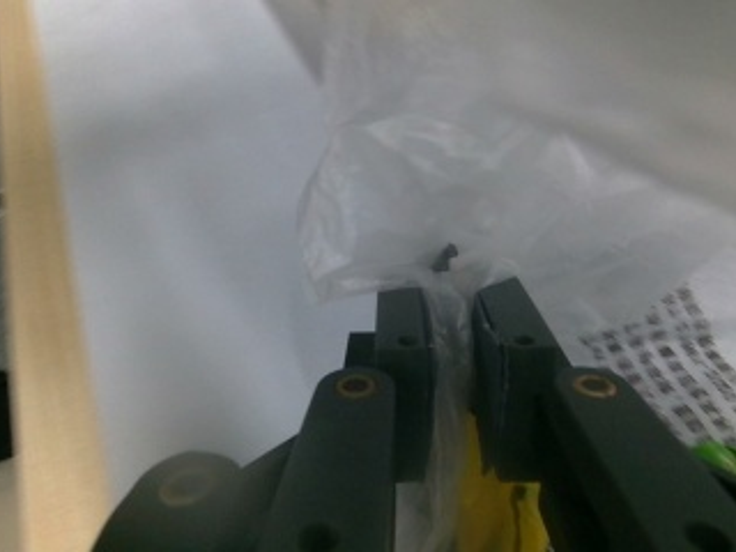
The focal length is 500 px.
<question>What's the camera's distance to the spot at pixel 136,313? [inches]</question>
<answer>In camera coordinates, the spot at pixel 136,313 has a depth of 5.6 in.</answer>
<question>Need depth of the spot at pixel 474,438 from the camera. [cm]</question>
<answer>The distance from the camera to the spot at pixel 474,438 is 8.3 cm.</answer>
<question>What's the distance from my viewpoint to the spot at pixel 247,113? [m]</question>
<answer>The camera is separated from the spot at pixel 247,113 by 0.175 m.</answer>
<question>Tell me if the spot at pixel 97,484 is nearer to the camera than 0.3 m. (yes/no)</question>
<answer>yes</answer>
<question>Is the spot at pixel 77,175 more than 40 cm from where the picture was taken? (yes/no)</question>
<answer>no</answer>
